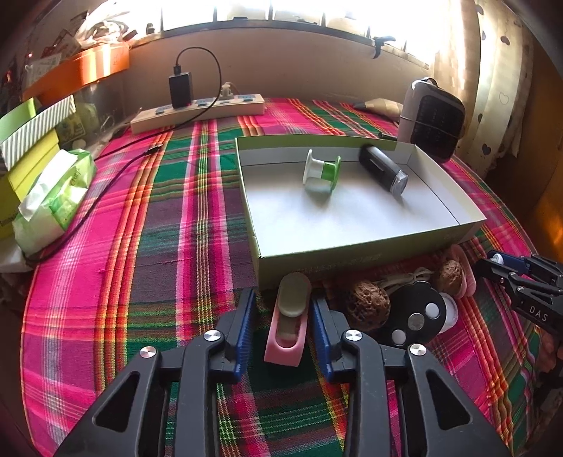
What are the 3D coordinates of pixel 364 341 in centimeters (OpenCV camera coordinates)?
(3.2, 4.0, 7.4)

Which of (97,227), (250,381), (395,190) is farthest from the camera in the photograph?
(395,190)

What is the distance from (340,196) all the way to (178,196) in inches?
6.05

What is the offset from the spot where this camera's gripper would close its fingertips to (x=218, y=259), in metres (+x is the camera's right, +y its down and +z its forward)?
(-0.043, -0.021, 0.015)

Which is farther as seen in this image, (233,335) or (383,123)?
(383,123)

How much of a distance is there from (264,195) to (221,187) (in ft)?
0.14

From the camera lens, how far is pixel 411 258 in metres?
0.16

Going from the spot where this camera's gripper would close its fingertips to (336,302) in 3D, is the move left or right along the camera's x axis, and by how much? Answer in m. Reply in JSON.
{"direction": "right", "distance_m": 0.035}

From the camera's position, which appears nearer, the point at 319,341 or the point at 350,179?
the point at 319,341

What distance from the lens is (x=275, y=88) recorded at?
18.54 inches

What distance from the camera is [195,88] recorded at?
0.42 m

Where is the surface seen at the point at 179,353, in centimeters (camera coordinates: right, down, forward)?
(-4.0, 4.5, 7.0)

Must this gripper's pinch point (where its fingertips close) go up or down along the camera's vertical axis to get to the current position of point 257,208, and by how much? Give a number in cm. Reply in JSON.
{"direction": "up", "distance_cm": 6.0}

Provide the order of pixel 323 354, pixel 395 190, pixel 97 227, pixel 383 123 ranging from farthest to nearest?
pixel 383 123
pixel 395 190
pixel 97 227
pixel 323 354

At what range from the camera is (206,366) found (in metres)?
0.06

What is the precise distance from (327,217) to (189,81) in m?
0.34

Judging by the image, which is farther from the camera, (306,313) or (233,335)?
(306,313)

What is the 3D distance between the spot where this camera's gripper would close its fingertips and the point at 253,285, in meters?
0.02

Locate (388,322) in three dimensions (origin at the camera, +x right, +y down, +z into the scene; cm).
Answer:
(6.4, 5.0, 11.1)

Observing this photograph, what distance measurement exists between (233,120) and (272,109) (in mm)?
105

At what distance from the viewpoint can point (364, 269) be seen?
0.14 m

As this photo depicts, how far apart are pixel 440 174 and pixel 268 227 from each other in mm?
225

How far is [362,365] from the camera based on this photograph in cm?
6.1

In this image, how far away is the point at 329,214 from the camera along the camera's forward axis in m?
0.18

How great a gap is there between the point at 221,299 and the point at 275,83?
0.56 m

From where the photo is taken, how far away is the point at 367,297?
0.10 metres

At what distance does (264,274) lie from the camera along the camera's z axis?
0.12 metres
